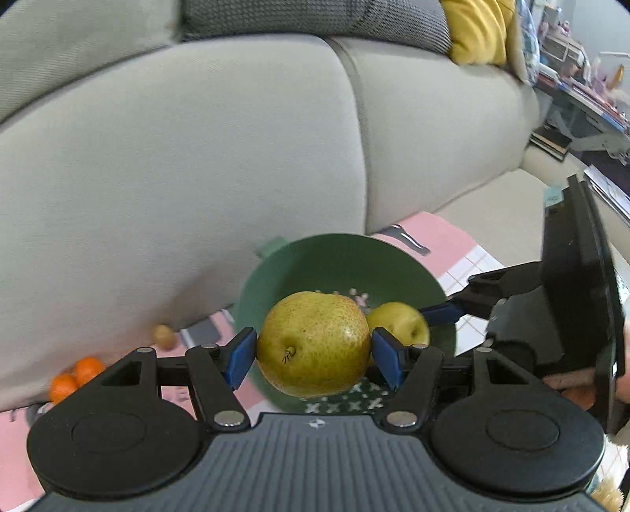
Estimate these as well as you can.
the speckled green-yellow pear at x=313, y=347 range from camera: 12.1cm
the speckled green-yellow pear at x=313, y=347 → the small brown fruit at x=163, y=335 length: 23.5cm
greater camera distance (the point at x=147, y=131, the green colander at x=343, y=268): The green colander at x=343, y=268
